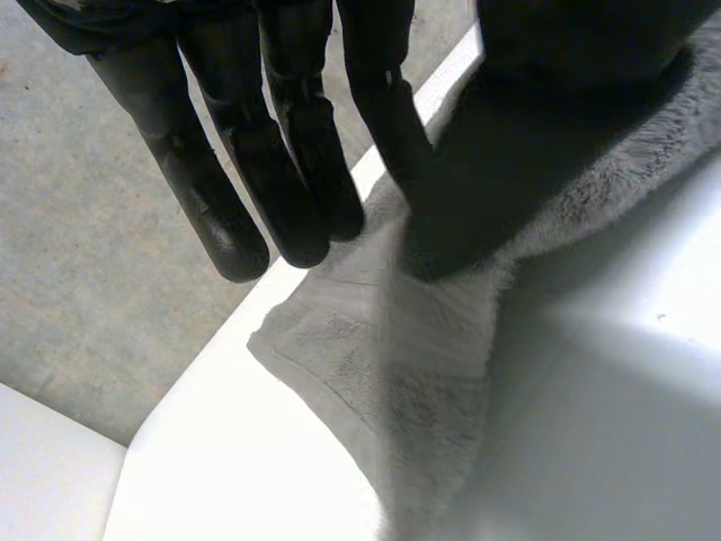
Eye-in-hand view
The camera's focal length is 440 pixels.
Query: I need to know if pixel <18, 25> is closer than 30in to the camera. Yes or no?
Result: Yes
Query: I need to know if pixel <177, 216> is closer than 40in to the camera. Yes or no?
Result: Yes
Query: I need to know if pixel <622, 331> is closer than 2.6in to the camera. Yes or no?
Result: No
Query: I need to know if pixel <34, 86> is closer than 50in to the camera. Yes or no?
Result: Yes
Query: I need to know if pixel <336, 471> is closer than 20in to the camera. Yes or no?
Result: Yes
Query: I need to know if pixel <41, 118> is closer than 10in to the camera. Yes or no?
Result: No
